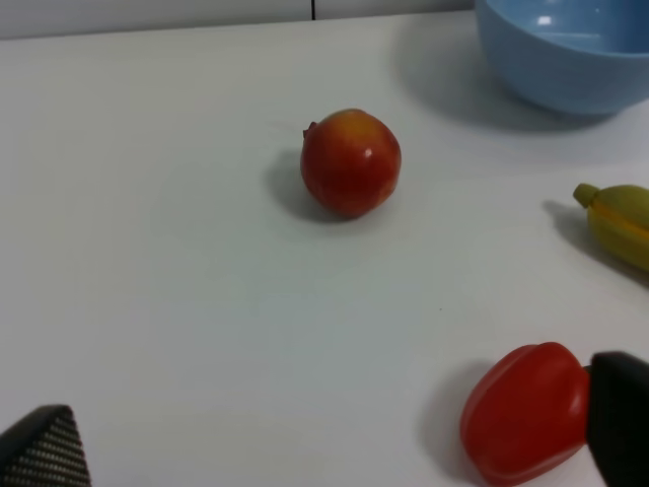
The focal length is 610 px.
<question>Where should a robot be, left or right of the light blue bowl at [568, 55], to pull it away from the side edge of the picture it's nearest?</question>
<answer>left</answer>
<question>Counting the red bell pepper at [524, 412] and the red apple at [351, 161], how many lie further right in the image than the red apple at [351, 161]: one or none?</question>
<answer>one</answer>
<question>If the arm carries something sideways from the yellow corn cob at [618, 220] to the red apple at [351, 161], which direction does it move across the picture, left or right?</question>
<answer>left</answer>
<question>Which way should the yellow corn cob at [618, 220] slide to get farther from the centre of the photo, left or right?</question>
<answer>right</answer>
